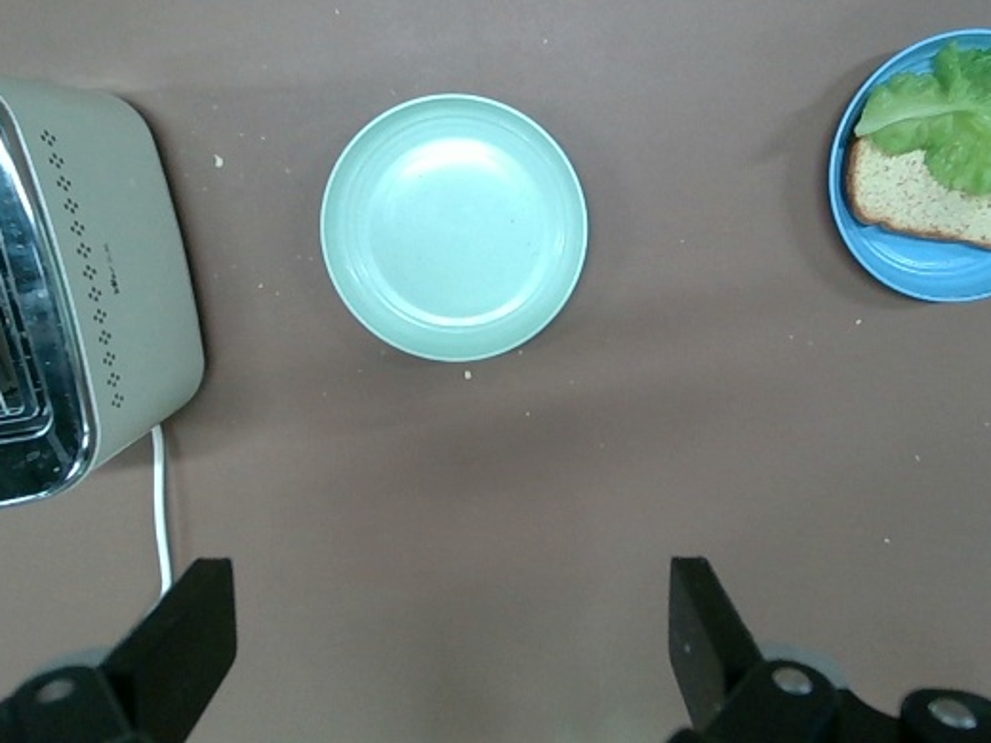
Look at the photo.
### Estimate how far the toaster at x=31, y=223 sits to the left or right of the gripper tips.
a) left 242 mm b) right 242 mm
a) left 242 mm

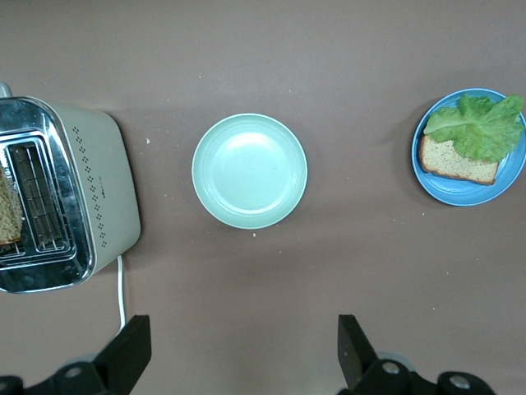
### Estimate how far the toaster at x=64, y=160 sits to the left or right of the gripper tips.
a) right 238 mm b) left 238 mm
b) left 238 mm

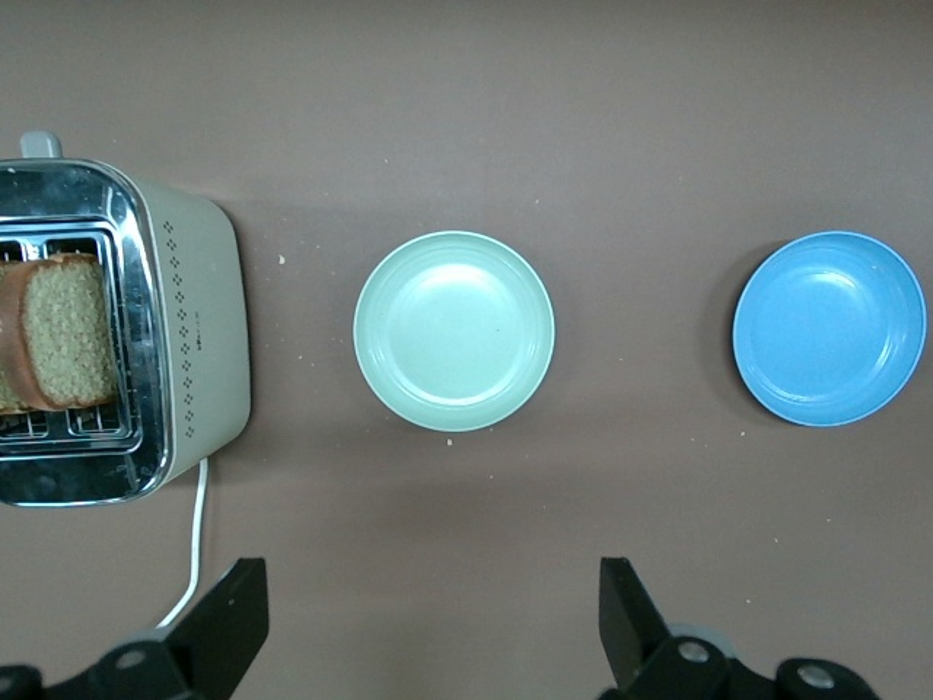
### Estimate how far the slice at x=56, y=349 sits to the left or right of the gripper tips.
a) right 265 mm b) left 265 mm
b) left 265 mm

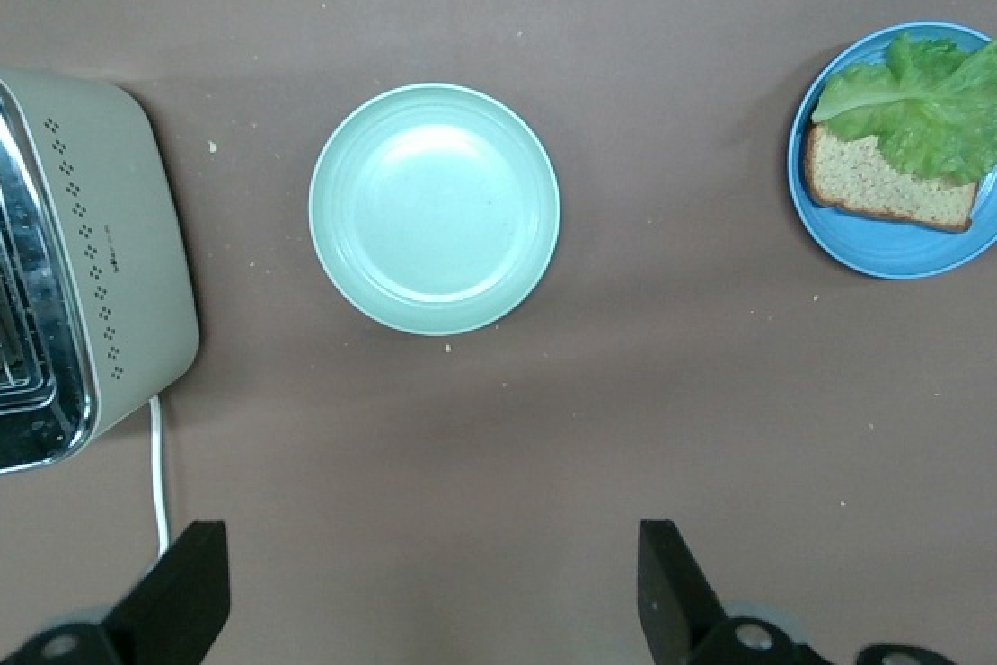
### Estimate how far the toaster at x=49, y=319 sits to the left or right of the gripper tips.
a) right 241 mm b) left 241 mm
b) left 241 mm

